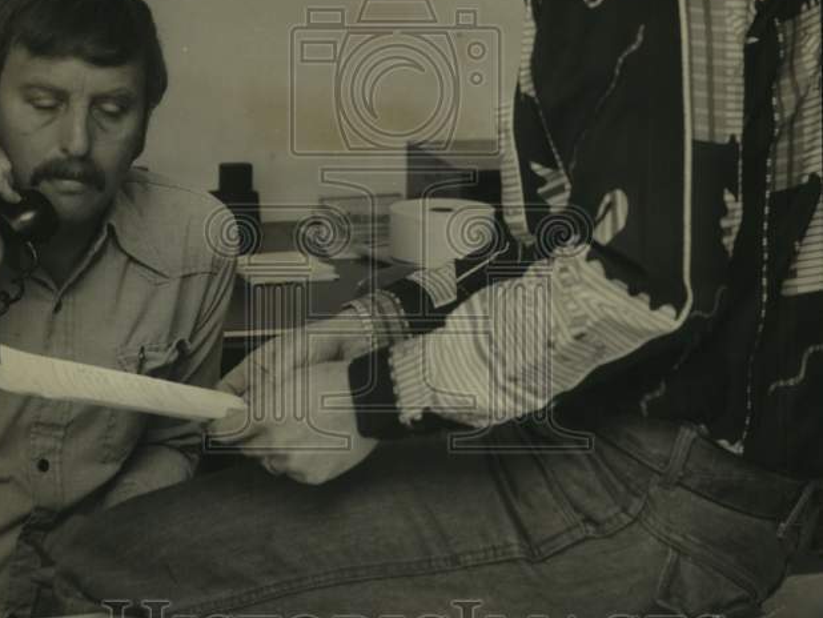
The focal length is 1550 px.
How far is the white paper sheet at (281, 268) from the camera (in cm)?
192.8
